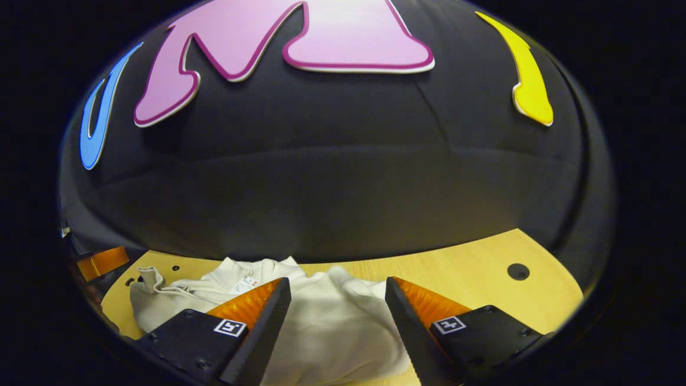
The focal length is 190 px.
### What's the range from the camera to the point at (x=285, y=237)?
10.7 in

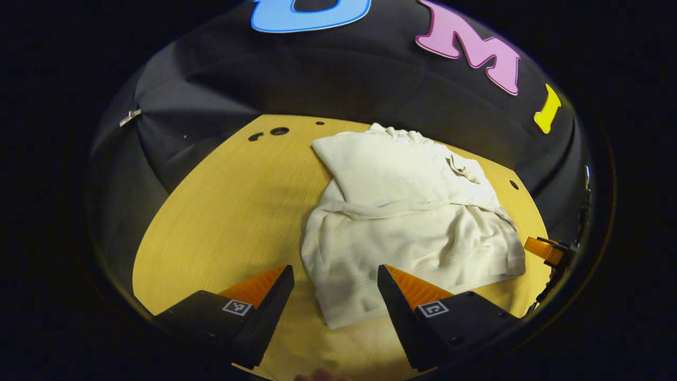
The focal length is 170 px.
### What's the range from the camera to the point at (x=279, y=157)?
13.3 in

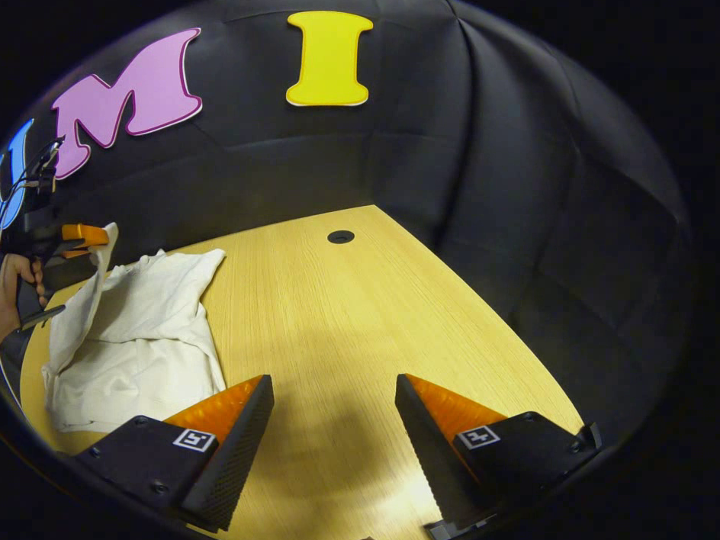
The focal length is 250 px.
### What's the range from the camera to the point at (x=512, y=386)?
8.0 in

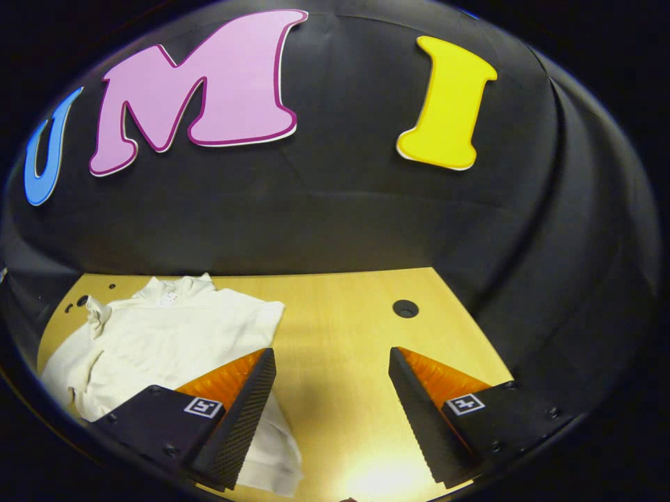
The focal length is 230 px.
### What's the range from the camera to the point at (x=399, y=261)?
20.1 in

